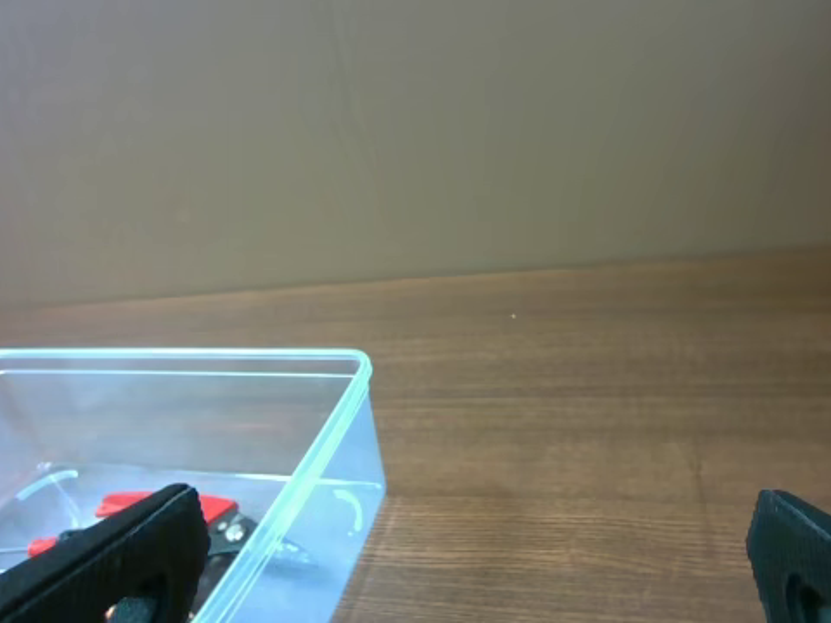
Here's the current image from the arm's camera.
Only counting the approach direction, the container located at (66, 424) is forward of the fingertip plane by two hundred sixty millimetres.
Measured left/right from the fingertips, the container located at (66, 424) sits three hundred three millimetres left.
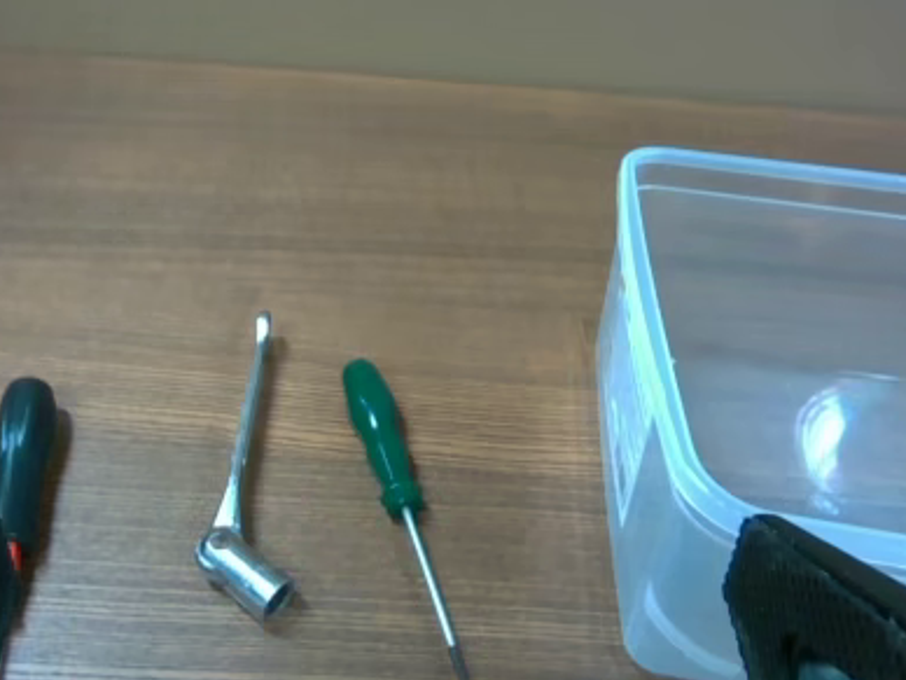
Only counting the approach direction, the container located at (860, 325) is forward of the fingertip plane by two hundred twenty-two millimetres.
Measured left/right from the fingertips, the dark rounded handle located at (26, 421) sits one hundred thirty millimetres left.
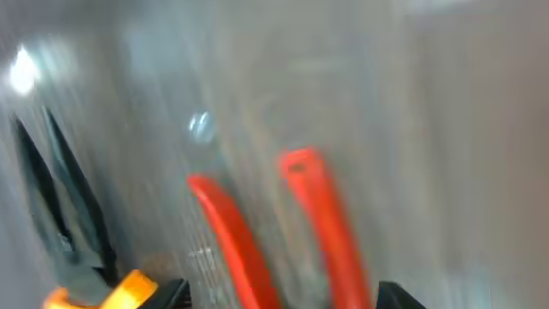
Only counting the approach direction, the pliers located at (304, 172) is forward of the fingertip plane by forty-six millimetres.
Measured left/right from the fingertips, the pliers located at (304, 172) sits seven millimetres right.
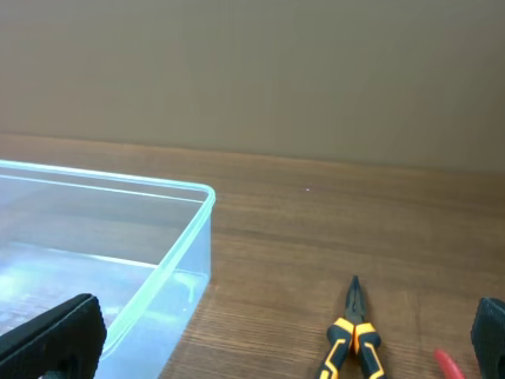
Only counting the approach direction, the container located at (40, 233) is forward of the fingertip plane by two hundred sixty-two millimetres.
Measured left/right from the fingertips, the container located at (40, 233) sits two hundred sixty-three millimetres left.
